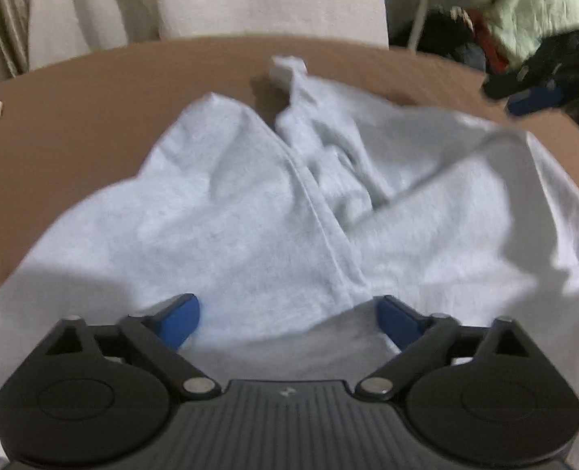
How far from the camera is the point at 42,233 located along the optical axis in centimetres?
16.3

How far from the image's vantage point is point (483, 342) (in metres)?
0.073

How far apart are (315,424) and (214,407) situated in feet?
0.068

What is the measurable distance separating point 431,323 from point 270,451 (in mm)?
72

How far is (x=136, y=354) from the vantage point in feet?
0.242

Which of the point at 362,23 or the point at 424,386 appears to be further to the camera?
the point at 362,23

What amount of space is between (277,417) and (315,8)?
57.4cm

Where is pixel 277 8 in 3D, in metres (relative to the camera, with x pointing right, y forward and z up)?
(-0.019, 0.418, 0.393)

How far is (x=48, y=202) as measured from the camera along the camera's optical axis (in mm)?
179

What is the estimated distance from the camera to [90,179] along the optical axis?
19.6cm

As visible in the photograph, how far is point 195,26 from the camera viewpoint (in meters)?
0.406

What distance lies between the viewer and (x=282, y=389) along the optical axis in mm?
61

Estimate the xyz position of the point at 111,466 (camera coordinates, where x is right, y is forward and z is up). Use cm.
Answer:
(-3.2, 3.5, -4.1)

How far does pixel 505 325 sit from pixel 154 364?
0.106m

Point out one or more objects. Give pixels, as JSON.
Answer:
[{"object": "pale garment", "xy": [241, 219]}]

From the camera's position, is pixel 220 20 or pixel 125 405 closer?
pixel 125 405

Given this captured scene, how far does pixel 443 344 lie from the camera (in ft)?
0.248

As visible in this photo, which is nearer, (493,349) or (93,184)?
(493,349)
